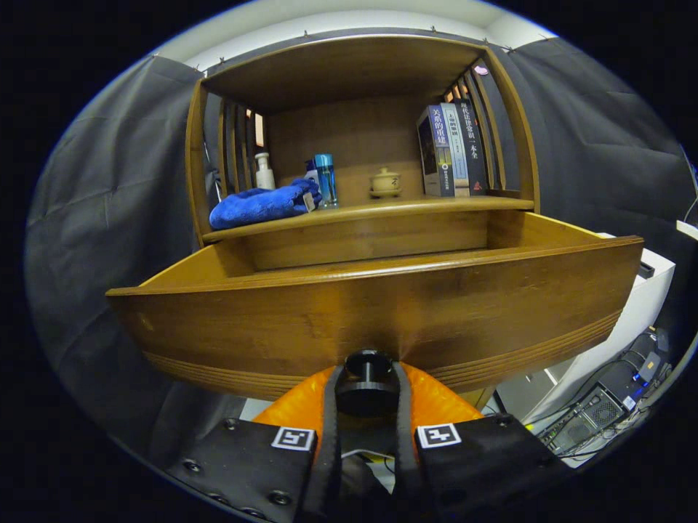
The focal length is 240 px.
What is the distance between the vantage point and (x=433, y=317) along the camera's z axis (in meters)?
0.125

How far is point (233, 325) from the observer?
0.138 meters

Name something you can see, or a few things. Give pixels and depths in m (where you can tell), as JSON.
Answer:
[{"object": "blue cloth", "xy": [260, 205], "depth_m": 0.346}, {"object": "computer case", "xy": [598, 414]}, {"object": "white bottle", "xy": [265, 172], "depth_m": 0.541}, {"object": "round dark knob", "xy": [366, 381]}, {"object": "white box", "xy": [638, 305]}, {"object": "countertop", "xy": [406, 208], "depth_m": 0.313}]

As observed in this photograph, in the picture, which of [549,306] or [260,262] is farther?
[260,262]

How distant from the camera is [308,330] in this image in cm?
13.3

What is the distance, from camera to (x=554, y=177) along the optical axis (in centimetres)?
80.5

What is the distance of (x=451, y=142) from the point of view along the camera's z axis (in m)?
0.411

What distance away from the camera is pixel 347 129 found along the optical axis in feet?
1.961

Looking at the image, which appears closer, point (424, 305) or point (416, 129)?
point (424, 305)

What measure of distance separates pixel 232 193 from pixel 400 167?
1.485ft

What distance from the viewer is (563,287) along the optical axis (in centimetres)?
11.0

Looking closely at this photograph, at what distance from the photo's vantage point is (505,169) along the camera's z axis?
36.6cm

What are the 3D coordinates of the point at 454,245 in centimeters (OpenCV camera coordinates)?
(20.4, -3.8, 43.2)

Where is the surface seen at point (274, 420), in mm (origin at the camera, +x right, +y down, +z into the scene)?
(-33, 76, 75)

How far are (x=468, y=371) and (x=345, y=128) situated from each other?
71.5cm

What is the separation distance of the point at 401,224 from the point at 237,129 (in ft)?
1.541

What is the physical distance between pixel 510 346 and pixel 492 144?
0.442 metres

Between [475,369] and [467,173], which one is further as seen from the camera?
[467,173]
